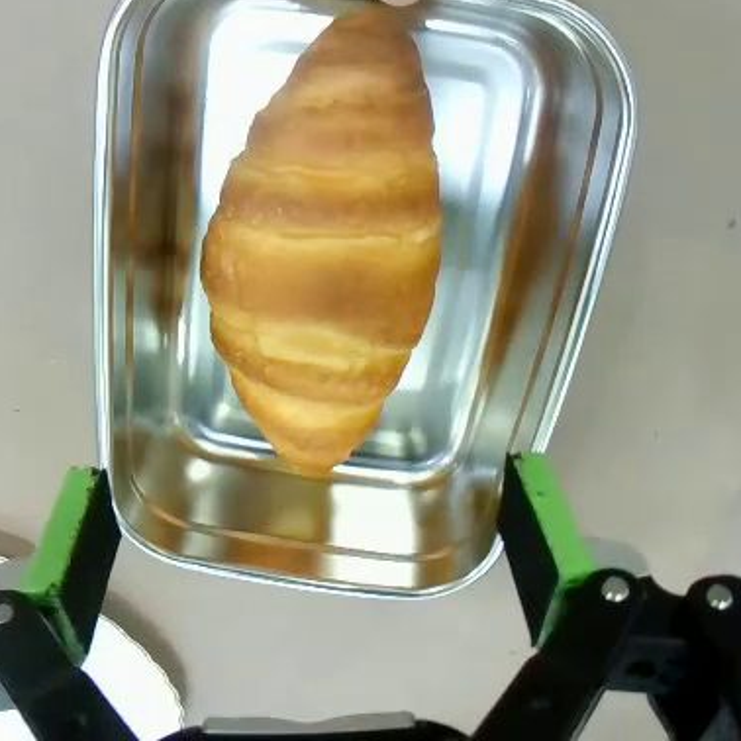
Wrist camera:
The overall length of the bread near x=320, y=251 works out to 0.13 m.
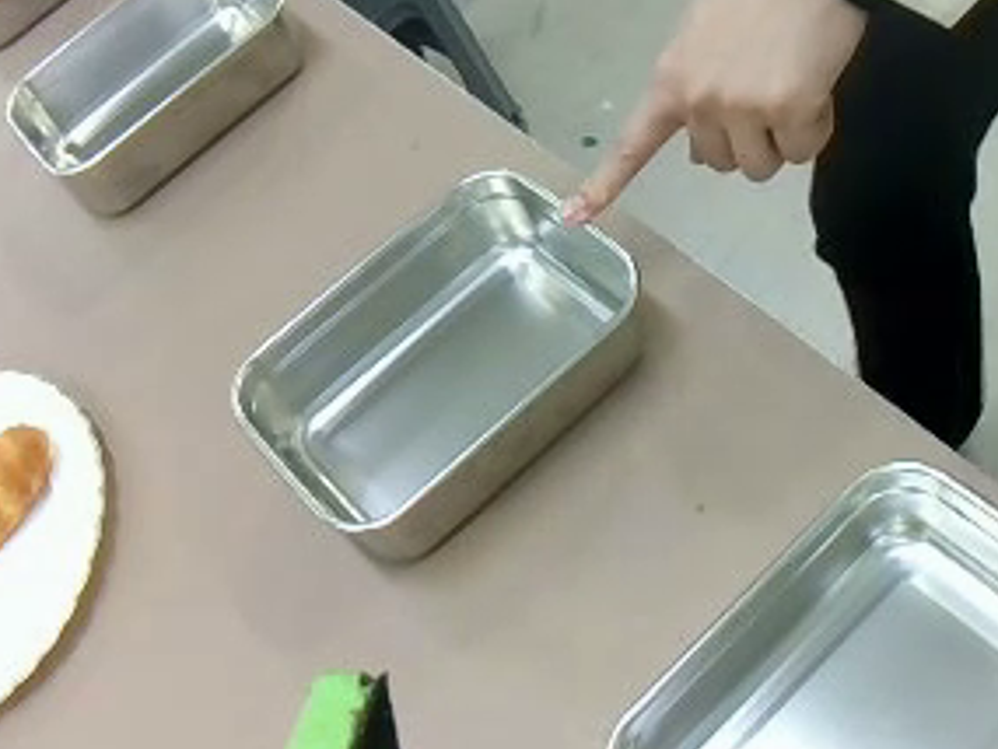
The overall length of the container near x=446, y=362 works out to 0.19 m.
